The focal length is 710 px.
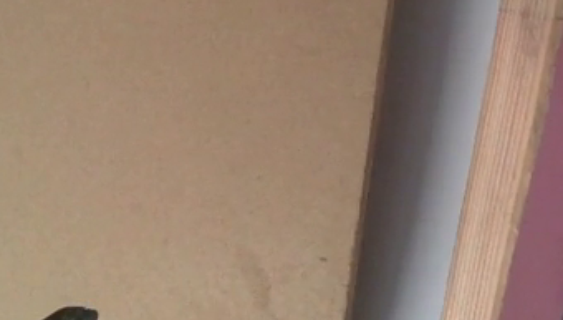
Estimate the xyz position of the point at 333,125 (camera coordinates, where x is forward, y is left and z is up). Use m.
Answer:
(0.159, -0.012, 0.008)

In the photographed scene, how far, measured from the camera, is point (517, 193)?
5.04 inches

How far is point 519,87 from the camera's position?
0.125m

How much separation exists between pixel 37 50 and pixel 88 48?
0.111 ft

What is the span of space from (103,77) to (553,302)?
0.146m

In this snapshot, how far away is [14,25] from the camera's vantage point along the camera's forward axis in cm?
25.8

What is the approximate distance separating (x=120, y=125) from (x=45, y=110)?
4.5 cm

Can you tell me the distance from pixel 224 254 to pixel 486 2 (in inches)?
3.76

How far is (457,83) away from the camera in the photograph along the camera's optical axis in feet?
0.542

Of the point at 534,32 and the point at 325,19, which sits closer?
the point at 534,32

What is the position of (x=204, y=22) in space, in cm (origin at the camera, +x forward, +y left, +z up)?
(18.4, 2.0, 3.6)

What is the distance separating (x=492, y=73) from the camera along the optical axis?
0.428ft

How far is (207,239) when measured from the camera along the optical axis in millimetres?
201

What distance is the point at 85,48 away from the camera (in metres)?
0.228

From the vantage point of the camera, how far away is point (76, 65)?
9.18 inches

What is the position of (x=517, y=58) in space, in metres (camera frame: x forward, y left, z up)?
(0.124, -0.043, 0.018)

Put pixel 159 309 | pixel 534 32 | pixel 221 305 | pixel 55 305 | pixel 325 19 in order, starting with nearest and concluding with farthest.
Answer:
pixel 534 32
pixel 325 19
pixel 221 305
pixel 159 309
pixel 55 305

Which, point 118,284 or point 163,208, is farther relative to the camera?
point 118,284

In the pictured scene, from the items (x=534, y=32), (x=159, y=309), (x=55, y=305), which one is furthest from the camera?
(x=55, y=305)

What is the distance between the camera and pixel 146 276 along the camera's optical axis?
22.7 cm

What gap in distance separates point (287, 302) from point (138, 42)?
0.085 metres

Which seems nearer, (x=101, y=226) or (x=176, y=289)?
(x=176, y=289)
